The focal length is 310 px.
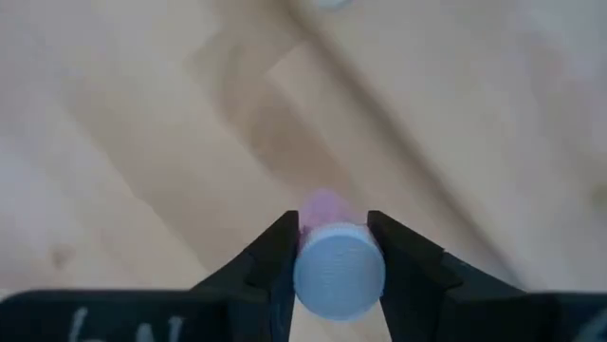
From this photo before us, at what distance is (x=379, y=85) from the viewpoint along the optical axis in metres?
0.189

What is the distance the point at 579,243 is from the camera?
19.8cm

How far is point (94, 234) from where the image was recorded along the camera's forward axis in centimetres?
25.2

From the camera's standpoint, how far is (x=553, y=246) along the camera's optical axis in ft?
0.652

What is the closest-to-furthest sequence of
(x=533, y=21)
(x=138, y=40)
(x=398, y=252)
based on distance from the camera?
(x=398, y=252) < (x=533, y=21) < (x=138, y=40)

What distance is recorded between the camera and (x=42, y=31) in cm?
23.4

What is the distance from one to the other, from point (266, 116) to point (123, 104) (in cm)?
11.3

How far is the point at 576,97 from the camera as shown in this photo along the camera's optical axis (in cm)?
18.7

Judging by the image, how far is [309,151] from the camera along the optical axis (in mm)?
241

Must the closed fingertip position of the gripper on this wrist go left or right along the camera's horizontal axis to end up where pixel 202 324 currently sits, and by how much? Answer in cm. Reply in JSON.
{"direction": "left", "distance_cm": 2.2}

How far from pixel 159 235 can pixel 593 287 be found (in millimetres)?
312

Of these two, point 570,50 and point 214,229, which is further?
point 214,229

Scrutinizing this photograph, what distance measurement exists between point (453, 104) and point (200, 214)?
0.200 meters

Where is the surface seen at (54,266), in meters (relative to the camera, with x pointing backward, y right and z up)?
(-0.255, -0.208, -0.082)

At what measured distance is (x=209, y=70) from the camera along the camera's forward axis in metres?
0.235

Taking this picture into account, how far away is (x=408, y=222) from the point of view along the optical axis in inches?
9.67

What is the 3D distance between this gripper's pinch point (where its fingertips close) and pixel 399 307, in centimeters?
3.8

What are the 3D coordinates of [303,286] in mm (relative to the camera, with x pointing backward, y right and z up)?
(-84, 0, -32)

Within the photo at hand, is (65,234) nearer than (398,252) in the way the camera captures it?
No

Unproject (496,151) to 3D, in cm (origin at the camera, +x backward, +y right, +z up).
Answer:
(-19.2, 12.1, 1.1)

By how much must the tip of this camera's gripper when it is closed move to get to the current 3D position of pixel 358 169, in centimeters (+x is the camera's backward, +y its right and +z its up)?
(-13.2, 3.3, 1.8)

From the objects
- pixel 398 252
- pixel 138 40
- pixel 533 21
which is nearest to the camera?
pixel 398 252

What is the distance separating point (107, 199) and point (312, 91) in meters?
0.186

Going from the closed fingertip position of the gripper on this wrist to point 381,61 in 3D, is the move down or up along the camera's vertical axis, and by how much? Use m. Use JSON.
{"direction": "up", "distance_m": 0.084}

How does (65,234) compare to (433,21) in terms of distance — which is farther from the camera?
(65,234)

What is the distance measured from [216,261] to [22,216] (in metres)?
0.164

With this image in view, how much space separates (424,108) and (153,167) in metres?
0.205
